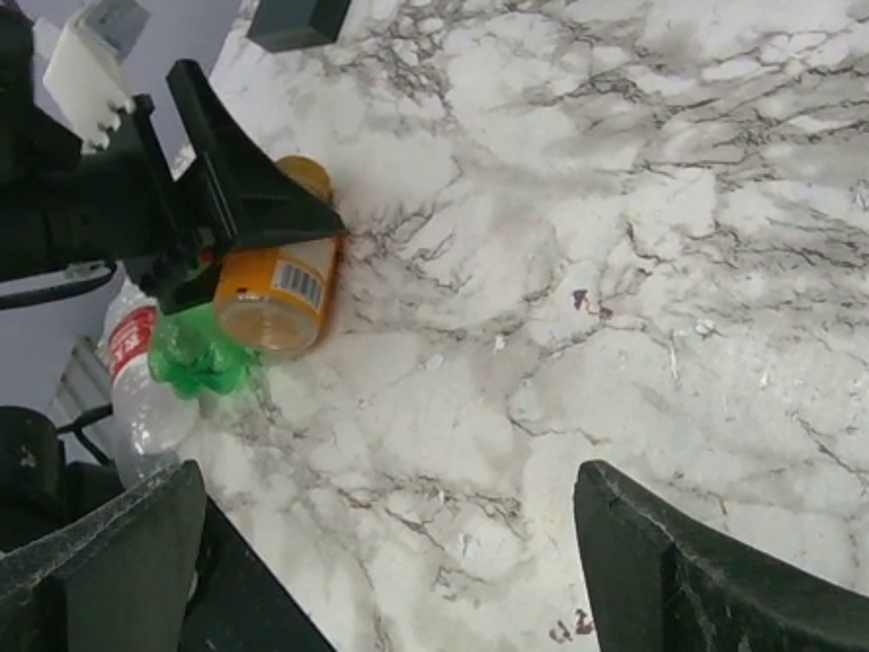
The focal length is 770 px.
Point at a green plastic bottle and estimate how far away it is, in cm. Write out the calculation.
Location: (196, 358)
Edges: (161, 319), (228, 392)
Size in the image = √((228 - 161)² + (392 - 319)²) = 99 px
True size ≈ 6.6 cm
Distance from the camera = focal length · true size / size in the image = 770 · 6.6 / 99 = 51.3 cm
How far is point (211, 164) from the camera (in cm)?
37.9
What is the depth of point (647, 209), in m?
0.321
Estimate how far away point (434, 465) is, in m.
0.372
